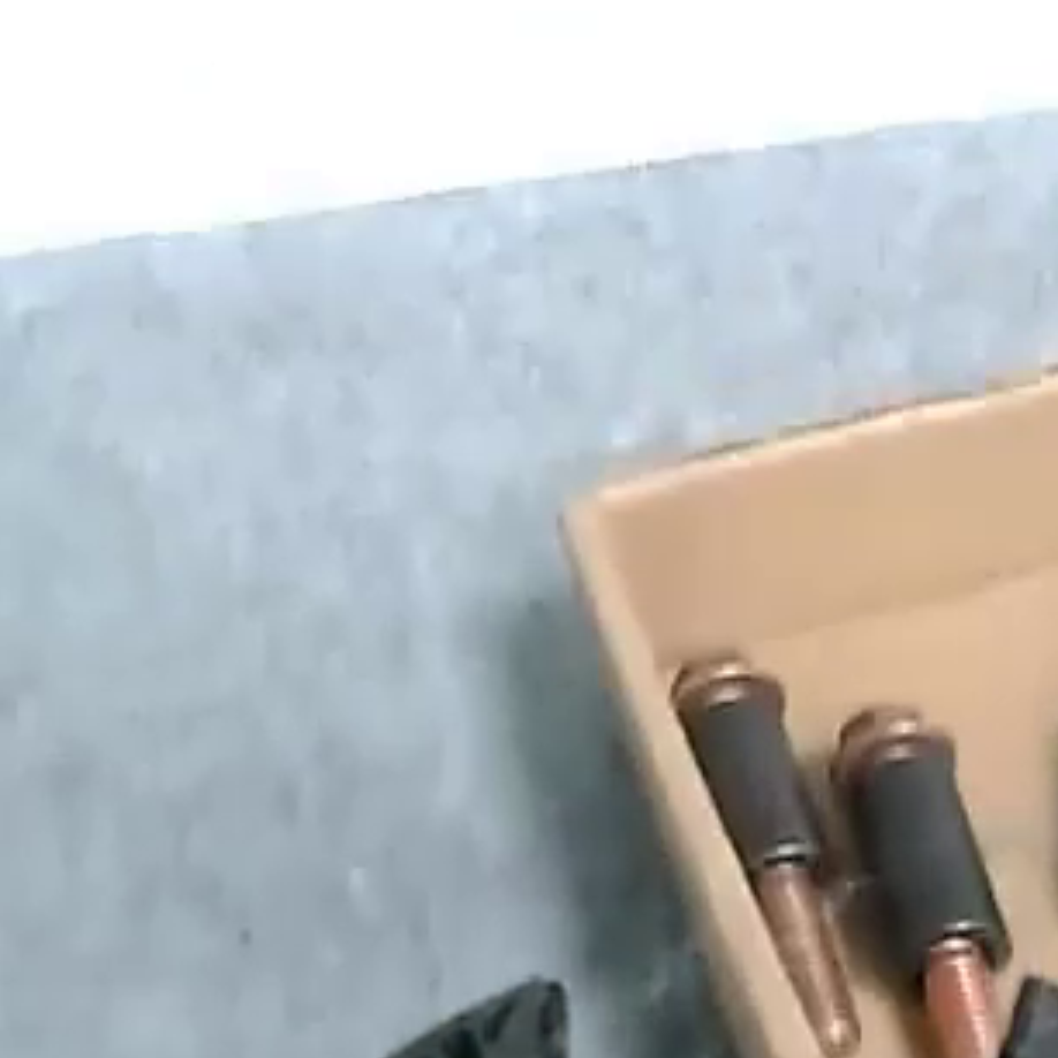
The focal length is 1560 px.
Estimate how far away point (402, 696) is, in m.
0.277
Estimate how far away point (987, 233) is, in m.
0.372
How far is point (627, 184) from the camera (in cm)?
40.4
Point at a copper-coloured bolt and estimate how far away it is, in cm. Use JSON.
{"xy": [727, 703], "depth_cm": 24.4}
